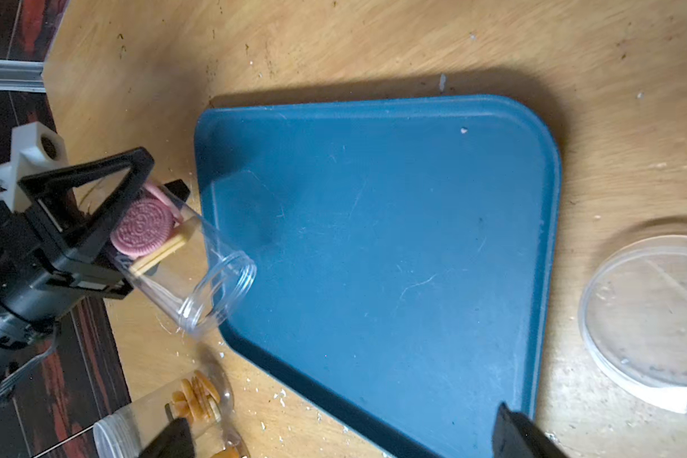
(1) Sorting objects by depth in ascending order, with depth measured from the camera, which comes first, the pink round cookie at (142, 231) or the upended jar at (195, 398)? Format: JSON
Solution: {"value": "the pink round cookie"}
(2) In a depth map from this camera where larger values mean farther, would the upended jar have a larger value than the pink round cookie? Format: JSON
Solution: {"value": "yes"}
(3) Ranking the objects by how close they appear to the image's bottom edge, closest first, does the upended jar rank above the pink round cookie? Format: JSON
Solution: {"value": "yes"}
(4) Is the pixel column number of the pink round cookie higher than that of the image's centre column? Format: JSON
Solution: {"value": "no"}
